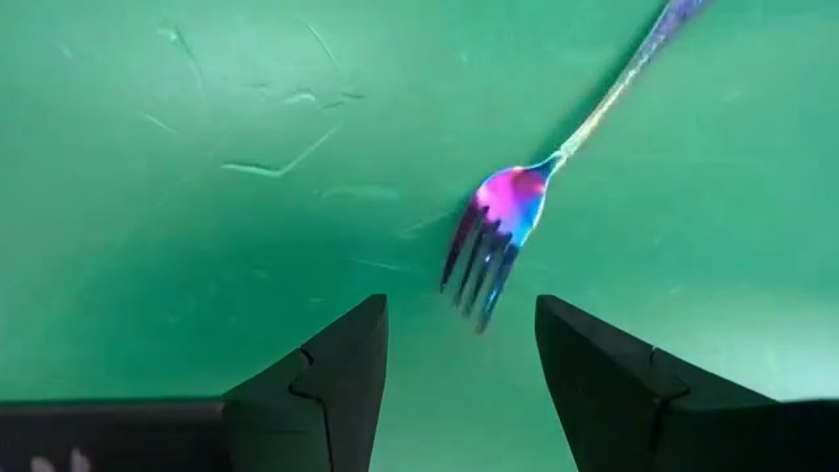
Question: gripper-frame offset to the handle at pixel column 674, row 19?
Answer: 8.1 cm right, then 7.9 cm up, then 7.6 cm forward

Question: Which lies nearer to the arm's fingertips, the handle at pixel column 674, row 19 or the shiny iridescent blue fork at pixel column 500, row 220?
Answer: shiny iridescent blue fork

